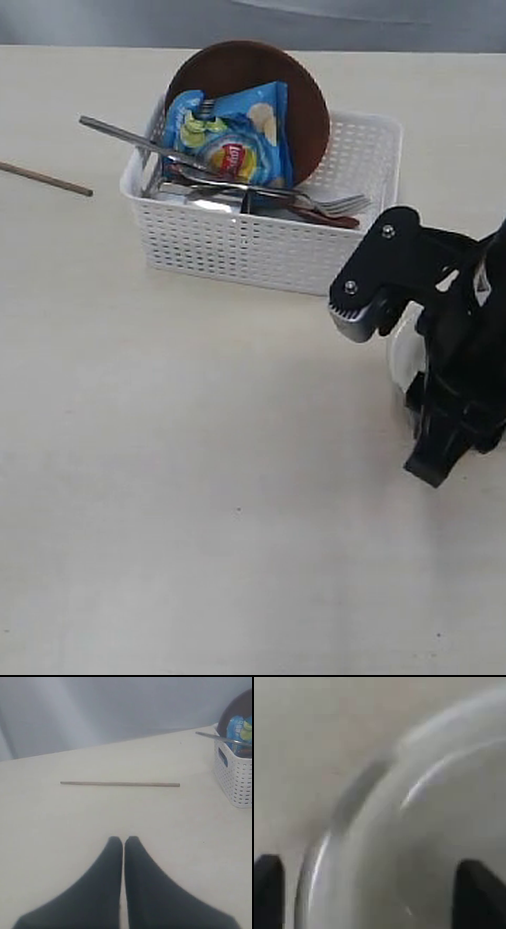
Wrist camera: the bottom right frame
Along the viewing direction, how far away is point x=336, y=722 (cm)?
16.7 cm

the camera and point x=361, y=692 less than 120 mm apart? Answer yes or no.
no

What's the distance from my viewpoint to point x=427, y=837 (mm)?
178 mm

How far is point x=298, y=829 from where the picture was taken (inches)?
7.0 in

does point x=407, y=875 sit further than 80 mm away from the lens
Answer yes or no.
yes

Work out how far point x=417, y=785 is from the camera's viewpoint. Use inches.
6.7 in

